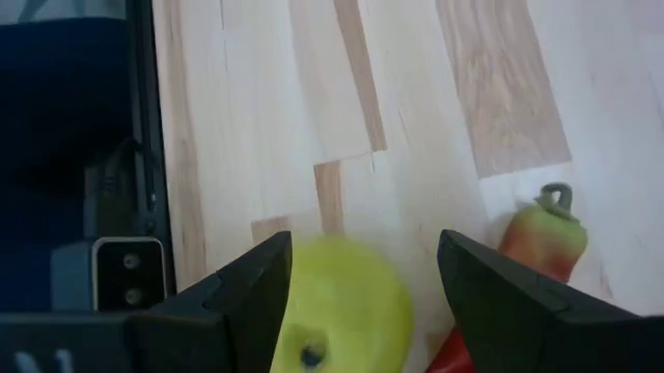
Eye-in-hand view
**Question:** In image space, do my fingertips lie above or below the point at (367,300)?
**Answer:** Above

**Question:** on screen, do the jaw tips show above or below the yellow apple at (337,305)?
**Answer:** Above

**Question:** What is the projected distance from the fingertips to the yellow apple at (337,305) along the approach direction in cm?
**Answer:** About 4.5 centimeters

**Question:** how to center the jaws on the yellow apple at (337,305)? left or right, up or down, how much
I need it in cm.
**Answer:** Left: 0.9 centimeters; down: 6.2 centimeters

